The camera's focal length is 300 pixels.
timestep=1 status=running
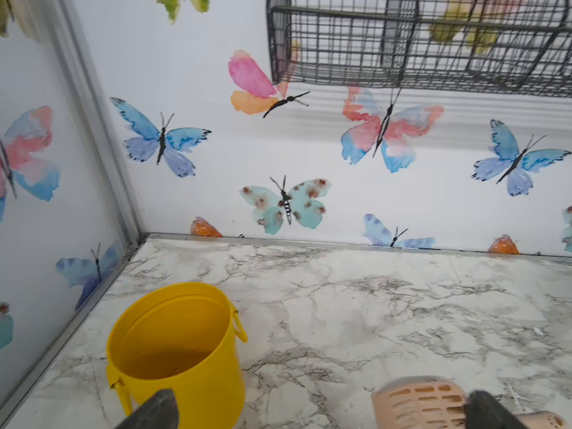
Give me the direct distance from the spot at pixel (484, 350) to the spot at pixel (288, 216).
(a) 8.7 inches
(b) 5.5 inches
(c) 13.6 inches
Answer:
c
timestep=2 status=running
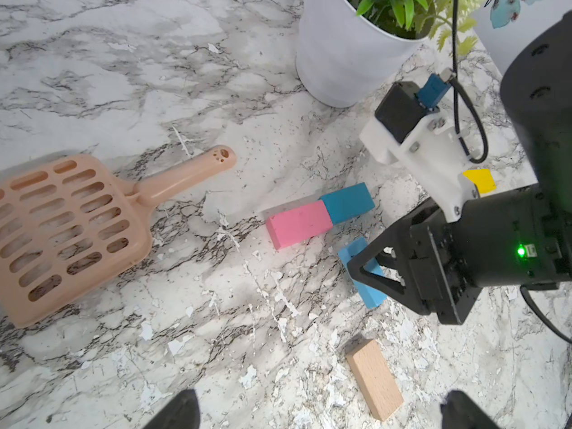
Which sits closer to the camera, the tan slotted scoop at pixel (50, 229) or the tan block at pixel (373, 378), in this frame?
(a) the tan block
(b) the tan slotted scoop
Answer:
b
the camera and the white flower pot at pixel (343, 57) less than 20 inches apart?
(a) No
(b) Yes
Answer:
b
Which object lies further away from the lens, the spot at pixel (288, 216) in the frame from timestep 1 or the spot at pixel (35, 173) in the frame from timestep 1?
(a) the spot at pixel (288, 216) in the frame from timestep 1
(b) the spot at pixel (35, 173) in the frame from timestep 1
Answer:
a
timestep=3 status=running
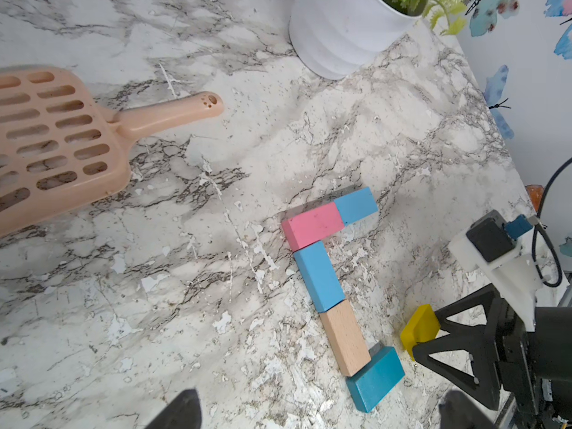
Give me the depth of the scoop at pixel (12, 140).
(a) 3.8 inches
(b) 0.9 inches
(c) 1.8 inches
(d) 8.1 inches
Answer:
d
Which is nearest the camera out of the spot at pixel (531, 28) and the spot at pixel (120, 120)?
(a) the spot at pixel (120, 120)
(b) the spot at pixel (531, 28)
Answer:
a
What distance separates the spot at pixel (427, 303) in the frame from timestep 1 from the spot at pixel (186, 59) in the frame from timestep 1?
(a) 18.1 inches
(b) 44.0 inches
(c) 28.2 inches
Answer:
a
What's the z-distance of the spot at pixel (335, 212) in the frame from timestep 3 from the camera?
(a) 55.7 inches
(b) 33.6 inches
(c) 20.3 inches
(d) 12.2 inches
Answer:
d
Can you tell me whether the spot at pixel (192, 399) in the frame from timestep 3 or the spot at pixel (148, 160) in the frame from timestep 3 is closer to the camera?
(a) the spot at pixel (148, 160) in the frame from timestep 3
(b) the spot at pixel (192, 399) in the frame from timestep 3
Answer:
b
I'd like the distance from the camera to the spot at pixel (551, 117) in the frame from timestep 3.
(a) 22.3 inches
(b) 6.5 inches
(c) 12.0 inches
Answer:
a
